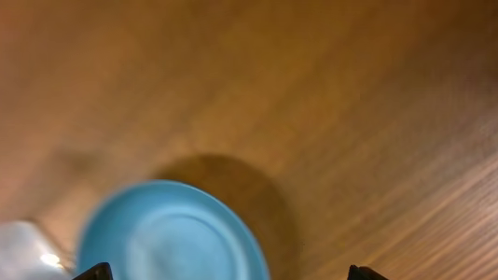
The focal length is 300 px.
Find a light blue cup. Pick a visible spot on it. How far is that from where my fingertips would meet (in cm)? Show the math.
Where the fingertips would meet: at (237, 278), depth ~ 9.5 cm
Light blue cup: at (177, 245), depth ~ 32.6 cm
Ahead = object depth - fingertip depth = 32.6 - 9.5 = 23.1 cm
Right of the fingertips ~ -6.5 cm
Down from the fingertips ~ 5.0 cm
Straight-line distance = sqrt(ahead**2 + right**2 + down**2) = sqrt(23.1**2 + (-6.5)**2 + 5.0**2) = 24.5 cm
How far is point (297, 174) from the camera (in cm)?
29.7
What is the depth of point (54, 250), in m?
0.362
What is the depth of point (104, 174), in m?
0.342
